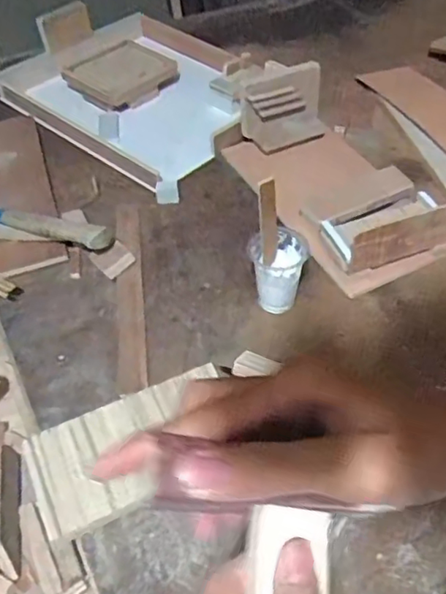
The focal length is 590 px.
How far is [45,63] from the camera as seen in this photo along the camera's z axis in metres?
1.131

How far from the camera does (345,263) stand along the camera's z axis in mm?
719

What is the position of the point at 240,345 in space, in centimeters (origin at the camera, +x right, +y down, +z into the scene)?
(2.3, 5.9, 70.6)

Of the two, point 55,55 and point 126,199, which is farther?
point 55,55

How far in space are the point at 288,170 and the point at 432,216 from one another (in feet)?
0.907

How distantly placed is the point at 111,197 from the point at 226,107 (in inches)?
11.38

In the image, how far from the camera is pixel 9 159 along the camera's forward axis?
0.942 metres

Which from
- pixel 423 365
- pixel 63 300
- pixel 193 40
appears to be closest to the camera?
pixel 423 365

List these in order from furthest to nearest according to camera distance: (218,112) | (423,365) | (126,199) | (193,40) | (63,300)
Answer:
1. (193,40)
2. (218,112)
3. (126,199)
4. (63,300)
5. (423,365)

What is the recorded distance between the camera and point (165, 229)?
2.753 feet

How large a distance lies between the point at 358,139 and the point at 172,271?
1.317ft

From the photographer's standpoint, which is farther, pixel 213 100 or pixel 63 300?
pixel 213 100

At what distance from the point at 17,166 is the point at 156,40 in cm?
45.5

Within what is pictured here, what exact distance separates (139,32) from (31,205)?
542mm

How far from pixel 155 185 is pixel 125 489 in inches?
18.36

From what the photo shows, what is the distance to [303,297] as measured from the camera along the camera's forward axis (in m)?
0.741

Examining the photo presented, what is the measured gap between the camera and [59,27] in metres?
1.120

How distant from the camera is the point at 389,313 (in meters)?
0.712

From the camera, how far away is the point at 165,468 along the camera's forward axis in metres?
0.216

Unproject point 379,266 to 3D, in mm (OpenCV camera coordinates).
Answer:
(202, -40, 732)

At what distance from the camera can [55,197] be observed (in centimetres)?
90.2

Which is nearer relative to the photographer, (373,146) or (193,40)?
(373,146)

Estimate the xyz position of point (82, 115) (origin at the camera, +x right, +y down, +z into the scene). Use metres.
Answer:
(-0.234, -0.311, 1.041)
